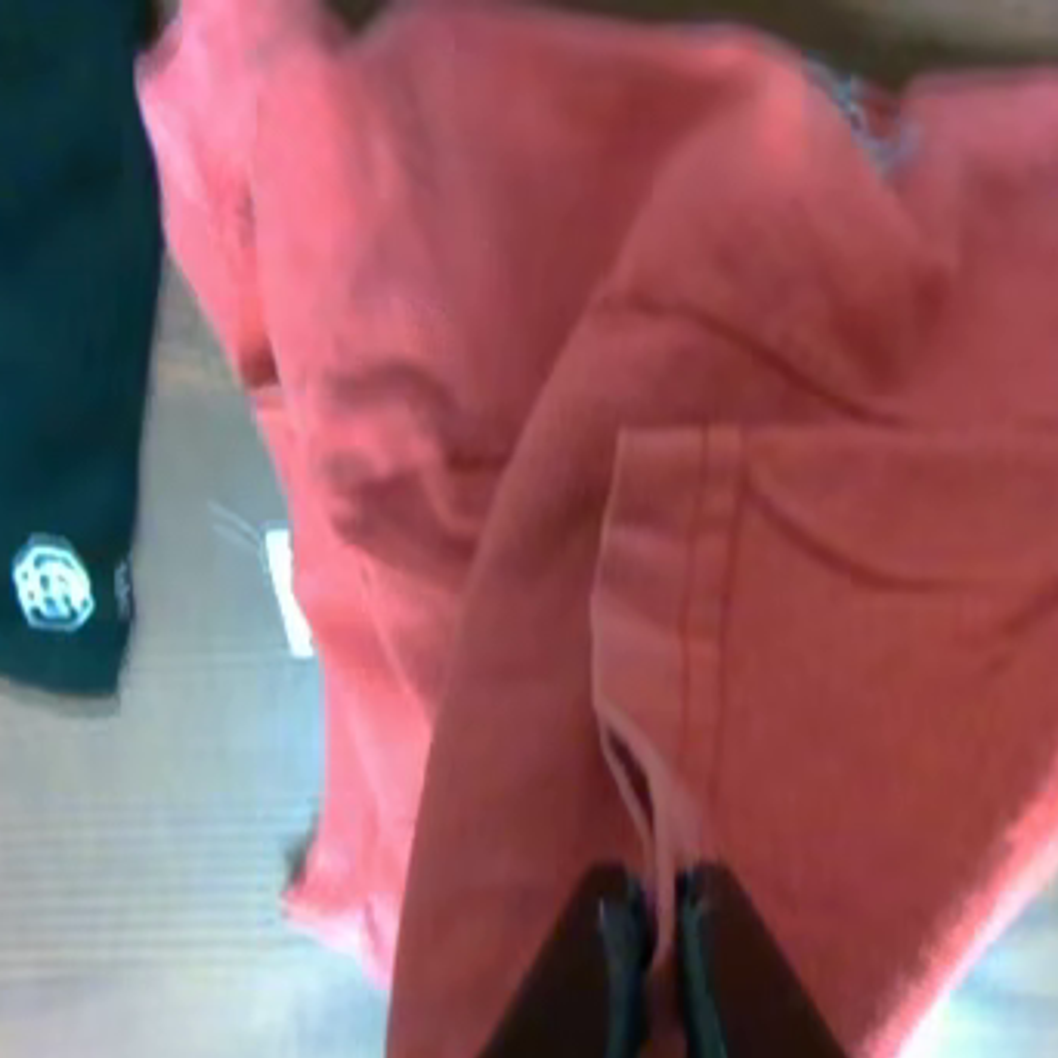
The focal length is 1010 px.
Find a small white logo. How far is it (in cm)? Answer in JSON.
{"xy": [51, 576], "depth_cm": 25.8}
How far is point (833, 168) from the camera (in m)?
0.219
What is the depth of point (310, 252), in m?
0.220
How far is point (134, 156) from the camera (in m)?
0.230
